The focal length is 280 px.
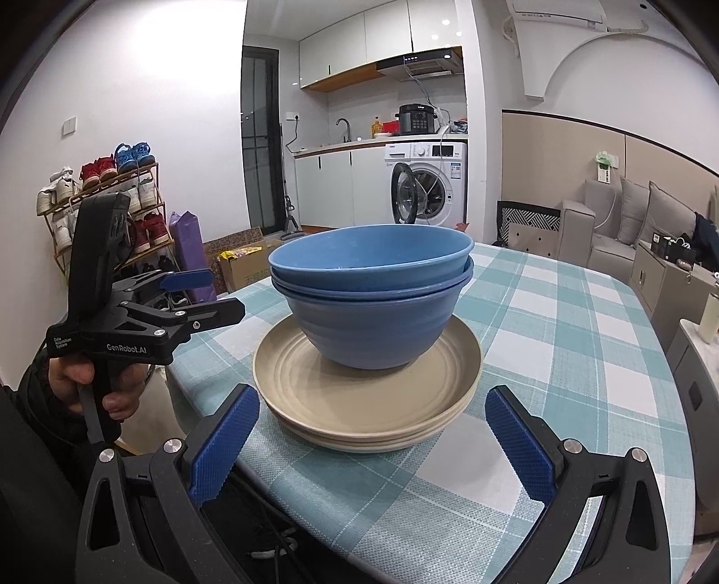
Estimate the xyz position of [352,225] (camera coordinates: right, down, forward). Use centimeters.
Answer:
(-18.6, -77.8, 242.9)

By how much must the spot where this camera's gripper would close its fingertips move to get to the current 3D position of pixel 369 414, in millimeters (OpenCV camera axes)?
(-4, 41, 69)

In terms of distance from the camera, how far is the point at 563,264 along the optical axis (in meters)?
0.54

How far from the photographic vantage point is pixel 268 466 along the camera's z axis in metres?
0.17

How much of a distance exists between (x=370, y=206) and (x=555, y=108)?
180.6 centimetres

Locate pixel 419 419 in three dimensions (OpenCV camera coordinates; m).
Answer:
(0.034, 0.079, 0.188)

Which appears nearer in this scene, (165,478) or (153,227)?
(165,478)

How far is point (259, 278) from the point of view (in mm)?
1315

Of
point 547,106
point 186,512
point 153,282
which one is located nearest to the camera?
point 186,512

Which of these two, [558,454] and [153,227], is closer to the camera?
[558,454]

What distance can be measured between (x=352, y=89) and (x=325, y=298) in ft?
10.41

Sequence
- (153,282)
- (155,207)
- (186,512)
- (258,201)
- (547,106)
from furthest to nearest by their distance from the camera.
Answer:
(258,201) > (547,106) > (155,207) > (153,282) > (186,512)

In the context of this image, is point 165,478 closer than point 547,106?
Yes

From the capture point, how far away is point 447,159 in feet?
5.10

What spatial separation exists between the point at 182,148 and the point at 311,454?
1.86 meters

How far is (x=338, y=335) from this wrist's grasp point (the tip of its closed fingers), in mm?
62

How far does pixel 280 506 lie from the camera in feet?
0.47

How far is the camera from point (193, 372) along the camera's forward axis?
26.0 centimetres

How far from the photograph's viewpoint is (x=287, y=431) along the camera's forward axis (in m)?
0.20

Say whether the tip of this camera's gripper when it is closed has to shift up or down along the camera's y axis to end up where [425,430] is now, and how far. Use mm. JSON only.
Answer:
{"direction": "down", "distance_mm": 38}

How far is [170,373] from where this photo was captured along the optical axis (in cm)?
26.6

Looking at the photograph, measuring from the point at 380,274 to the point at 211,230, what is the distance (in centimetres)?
182.4

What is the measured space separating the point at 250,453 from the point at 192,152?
6.017 ft

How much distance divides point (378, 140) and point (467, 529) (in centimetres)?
226.5

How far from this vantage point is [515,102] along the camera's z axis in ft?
4.85

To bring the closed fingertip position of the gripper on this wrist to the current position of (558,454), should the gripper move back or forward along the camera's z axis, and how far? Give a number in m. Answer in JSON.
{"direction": "back", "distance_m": 0.069}

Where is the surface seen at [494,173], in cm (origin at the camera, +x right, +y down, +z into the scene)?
(87.3, -98.7, 165.7)
